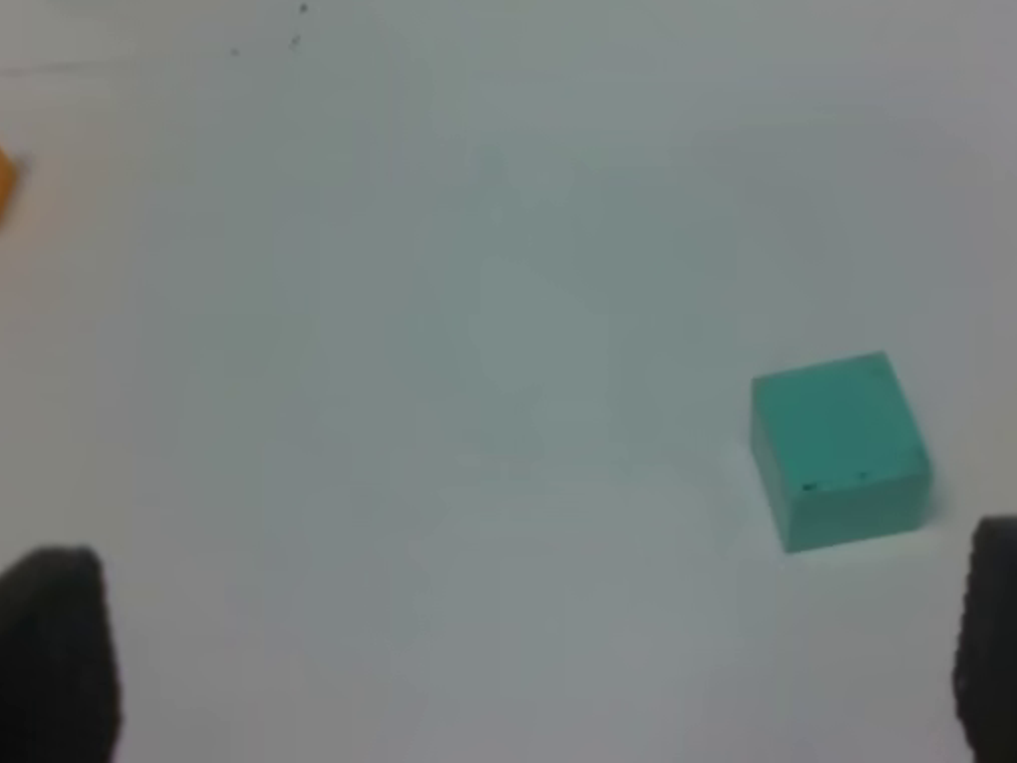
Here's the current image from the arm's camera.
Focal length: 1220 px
object width the teal-green cube	0.048 m
the teal-green cube distance to camera	0.350 m
